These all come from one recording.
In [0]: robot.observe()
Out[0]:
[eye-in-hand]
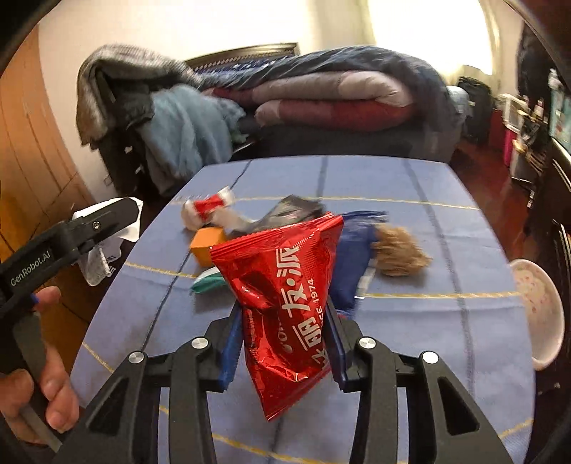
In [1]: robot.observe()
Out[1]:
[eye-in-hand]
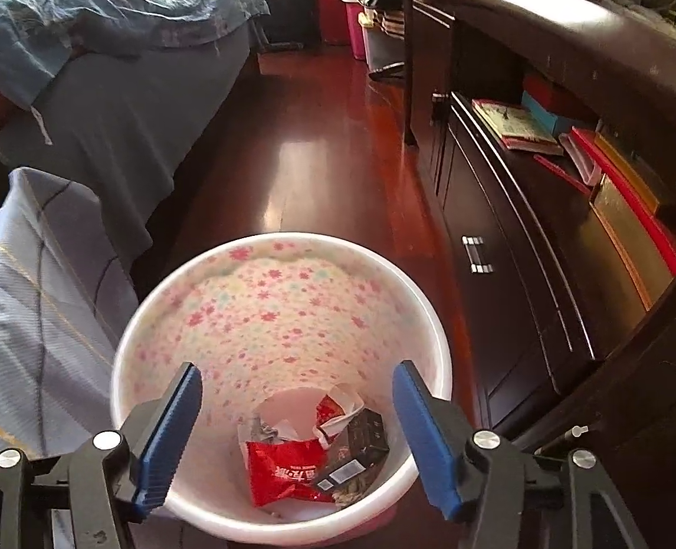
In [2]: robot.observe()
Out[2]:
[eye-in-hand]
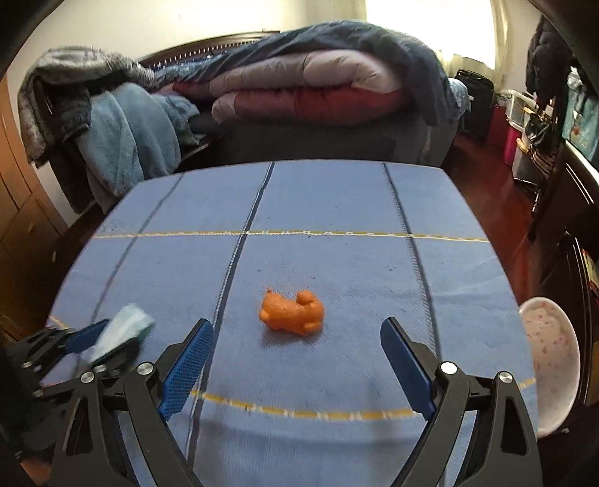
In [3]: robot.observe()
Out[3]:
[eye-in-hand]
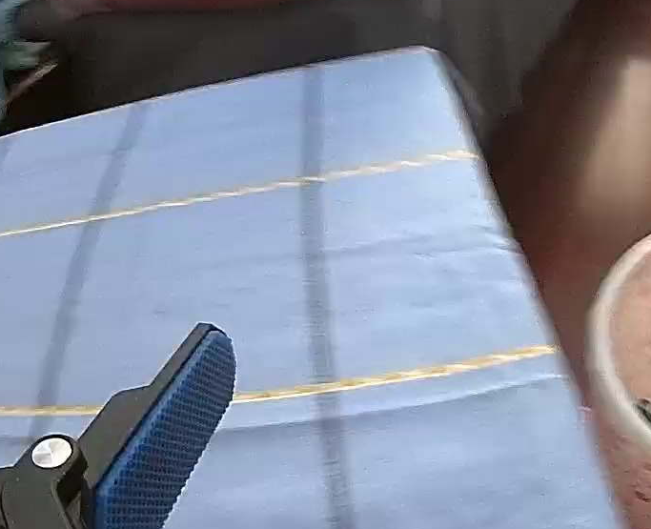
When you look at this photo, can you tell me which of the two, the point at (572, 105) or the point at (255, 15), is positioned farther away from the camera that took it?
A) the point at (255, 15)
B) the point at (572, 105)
B
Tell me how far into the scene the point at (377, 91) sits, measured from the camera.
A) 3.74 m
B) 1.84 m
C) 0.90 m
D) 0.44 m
D
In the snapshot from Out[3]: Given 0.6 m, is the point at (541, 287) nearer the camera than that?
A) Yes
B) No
B
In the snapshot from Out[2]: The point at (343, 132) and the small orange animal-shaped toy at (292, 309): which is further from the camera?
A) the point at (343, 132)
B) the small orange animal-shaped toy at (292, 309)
A
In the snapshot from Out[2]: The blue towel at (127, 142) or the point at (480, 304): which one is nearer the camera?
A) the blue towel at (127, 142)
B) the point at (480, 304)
B
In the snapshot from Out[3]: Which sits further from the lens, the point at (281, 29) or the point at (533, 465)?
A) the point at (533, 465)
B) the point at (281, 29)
B
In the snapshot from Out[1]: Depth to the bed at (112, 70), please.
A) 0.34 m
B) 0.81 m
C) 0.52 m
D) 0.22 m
C
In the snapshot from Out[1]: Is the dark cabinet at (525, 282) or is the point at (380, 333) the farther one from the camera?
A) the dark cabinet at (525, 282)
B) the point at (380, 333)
A
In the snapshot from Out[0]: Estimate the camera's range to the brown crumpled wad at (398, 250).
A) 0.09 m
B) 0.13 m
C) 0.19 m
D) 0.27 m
C
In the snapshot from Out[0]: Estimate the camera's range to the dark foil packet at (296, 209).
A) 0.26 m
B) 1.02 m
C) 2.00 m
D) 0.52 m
A
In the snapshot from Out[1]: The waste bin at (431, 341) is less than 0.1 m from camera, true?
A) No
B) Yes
A
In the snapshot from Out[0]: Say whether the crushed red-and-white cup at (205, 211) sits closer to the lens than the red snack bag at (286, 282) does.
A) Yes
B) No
B
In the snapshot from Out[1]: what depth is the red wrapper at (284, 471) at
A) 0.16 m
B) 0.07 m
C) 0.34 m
C
